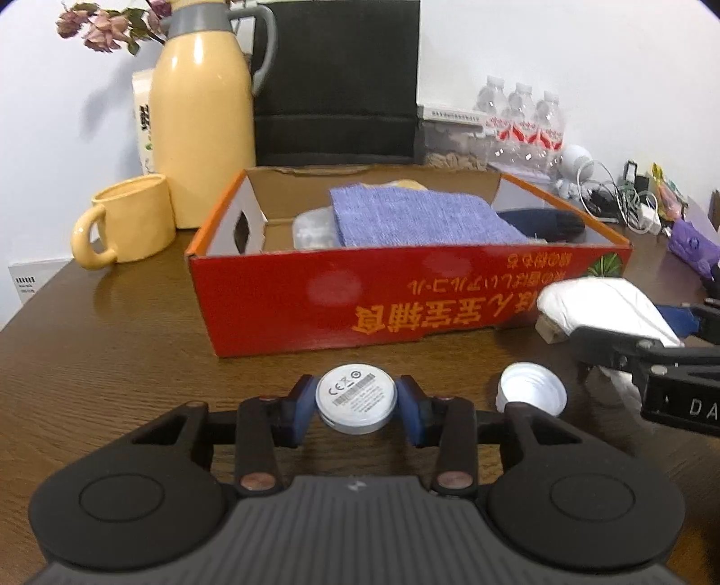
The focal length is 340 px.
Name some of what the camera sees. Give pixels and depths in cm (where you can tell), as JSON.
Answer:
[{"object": "grey collar", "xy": [196, 20]}, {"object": "printed barcode label", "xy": [356, 396], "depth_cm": 13.4}, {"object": "yellow ceramic mug", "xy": [131, 221], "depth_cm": 28.2}, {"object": "shallow red cardboard box", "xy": [405, 297], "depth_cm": 18.8}, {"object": "dark brown wooden table", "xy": [113, 360], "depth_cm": 18.4}, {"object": "folded lavender knitted cloth", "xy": [419, 216], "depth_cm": 24.6}]

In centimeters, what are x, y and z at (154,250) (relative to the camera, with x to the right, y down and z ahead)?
(-22.1, -5.5, 31.6)

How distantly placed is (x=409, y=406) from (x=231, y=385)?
0.110 m

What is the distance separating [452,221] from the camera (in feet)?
0.838

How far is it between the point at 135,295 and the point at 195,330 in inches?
3.70

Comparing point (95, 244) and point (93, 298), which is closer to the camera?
point (93, 298)

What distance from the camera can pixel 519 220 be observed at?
254mm

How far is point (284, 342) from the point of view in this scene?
0.192m

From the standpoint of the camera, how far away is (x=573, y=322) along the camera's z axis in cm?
15.0

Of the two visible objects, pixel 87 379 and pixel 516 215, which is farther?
pixel 516 215

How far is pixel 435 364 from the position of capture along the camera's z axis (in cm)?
19.7

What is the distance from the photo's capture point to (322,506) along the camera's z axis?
0.173 feet

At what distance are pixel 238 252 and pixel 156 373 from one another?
0.107 meters

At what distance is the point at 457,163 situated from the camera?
464 mm

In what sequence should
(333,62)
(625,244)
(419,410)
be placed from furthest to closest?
(333,62)
(625,244)
(419,410)

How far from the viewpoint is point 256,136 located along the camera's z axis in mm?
453

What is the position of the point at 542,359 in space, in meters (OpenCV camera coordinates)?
(0.125, 0.040, 0.200)

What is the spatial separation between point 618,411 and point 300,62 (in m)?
0.545
